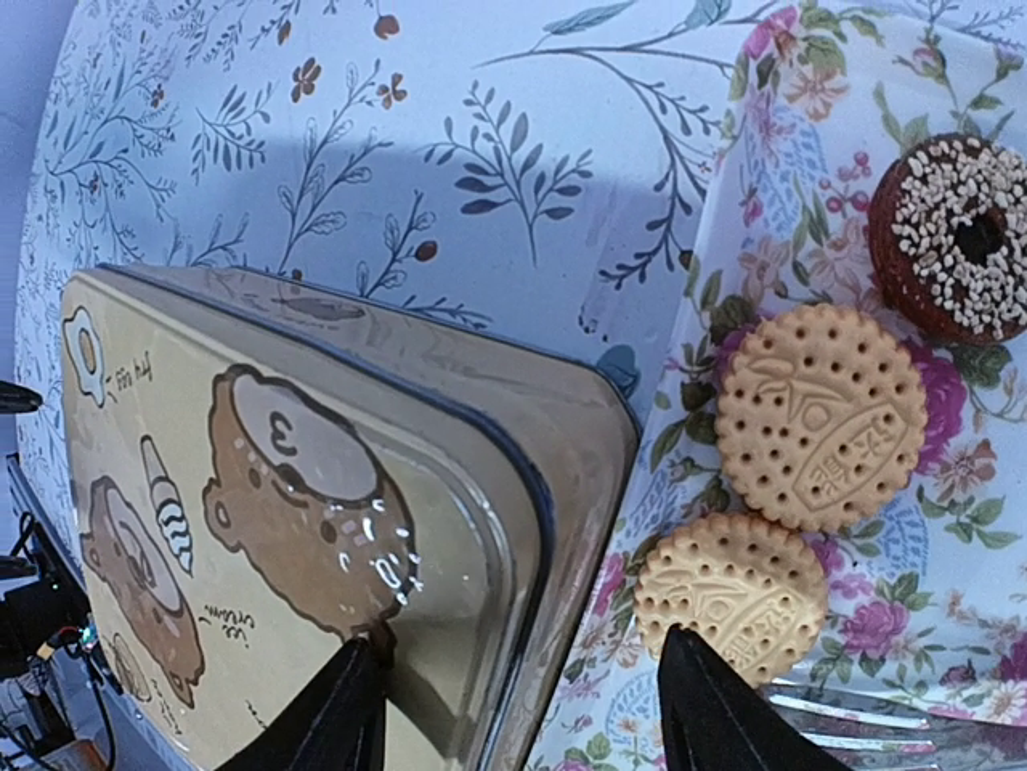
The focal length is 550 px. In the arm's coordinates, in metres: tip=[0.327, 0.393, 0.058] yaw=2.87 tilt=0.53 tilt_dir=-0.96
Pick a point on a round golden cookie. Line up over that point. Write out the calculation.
Round golden cookie: pixel (822, 405)
Going straight down, the gripper lands at: (522, 662)
Gap right in the picture ≈ 0.052 m
Gap up in the picture ≈ 0.045 m
Picture right, in the arm's axes = (cos(yaw), sin(yaw)) = (cos(2.87), sin(2.87)) = (-0.963, 0.268)
Picture up, in the arm's axes = (-sin(yaw), cos(yaw)) = (-0.268, -0.963)
Move = gap right * picture right + gap up * picture up = 0.052 * (-0.963, 0.268) + 0.045 * (-0.268, -0.963) = (-0.062, -0.029) m
Goal = tip + move = (0.327, 0.393) + (-0.062, -0.029) = (0.265, 0.364) m
Length of the move = sqrt((-0.062)^2 + (-0.029)^2) = 0.068 m
Lined up to begin with (within 0.02 m)? 0.068 >= 0.02, so no
